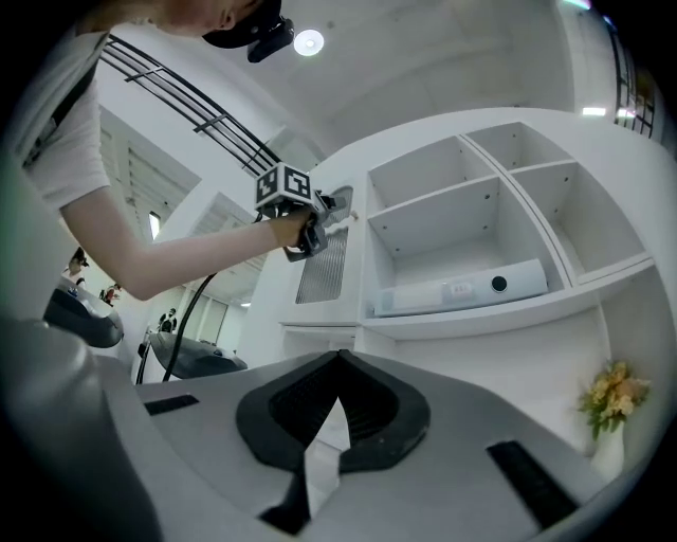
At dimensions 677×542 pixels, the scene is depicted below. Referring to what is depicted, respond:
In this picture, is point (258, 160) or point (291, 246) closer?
point (291, 246)

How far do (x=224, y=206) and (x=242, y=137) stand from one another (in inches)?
52.18

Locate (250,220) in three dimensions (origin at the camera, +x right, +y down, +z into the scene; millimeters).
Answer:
(-1005, -576, 1620)

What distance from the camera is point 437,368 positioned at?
0.369 metres

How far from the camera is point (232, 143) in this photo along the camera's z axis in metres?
1.605

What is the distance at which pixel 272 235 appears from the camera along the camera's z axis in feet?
0.766

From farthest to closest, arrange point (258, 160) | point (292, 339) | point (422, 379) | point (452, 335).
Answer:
point (258, 160) > point (292, 339) > point (452, 335) > point (422, 379)

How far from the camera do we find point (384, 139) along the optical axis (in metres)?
1.353

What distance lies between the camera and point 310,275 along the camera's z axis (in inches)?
19.70

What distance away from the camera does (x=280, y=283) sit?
115.7cm

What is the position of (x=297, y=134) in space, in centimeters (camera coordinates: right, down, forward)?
(-93.1, -305.3, 286.7)

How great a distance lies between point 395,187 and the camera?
67.0 centimetres

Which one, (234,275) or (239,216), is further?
(234,275)

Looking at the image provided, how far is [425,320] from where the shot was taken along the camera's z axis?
10.06 inches

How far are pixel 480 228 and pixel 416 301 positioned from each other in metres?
0.400

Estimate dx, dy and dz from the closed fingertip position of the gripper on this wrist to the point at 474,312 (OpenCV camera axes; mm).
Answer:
(225, 13, 104)

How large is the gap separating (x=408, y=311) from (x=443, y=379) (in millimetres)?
232

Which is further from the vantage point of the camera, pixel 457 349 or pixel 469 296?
pixel 457 349

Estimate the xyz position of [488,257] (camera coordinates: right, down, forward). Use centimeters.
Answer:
(48.1, -4.6, 40.8)

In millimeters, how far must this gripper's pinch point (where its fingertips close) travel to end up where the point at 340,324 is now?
256

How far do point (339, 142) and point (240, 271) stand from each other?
3.965 metres

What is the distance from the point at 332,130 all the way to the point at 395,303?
4.620 meters

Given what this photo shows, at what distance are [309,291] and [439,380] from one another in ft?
1.404

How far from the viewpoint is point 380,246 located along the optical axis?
520 mm

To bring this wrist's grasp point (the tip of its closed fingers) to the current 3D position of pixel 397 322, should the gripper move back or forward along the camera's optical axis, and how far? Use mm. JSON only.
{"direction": "forward", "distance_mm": 179}

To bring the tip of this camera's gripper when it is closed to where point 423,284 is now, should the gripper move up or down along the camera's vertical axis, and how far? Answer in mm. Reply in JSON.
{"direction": "up", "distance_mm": 30}

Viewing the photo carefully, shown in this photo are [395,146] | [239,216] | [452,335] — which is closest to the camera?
[452,335]
